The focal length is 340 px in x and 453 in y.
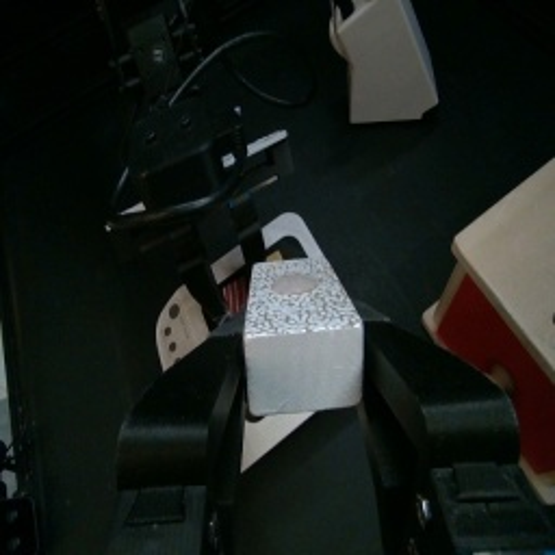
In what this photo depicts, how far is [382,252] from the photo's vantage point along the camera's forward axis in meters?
0.360

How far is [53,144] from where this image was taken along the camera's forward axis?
0.507 m

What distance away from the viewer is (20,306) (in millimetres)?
409

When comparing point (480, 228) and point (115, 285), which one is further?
point (115, 285)

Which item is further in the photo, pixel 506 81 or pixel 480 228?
pixel 506 81

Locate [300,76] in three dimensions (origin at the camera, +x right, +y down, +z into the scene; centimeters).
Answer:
(2.9, -20.8, 47.3)

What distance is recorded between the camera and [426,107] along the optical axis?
398 millimetres

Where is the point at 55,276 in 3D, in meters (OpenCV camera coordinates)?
(-0.276, 0.001, 0.416)

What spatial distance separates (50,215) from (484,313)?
50.9 cm

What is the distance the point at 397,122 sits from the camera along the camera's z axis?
1.367ft

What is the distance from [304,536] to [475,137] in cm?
37.0

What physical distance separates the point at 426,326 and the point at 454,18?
0.355m

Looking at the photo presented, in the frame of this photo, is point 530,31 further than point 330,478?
Yes

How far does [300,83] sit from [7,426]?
46.5 cm

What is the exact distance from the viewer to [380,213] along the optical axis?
377 millimetres

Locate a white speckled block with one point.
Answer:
(302,315)

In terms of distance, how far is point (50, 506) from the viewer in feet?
1.055

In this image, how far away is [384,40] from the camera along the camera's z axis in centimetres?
35.0
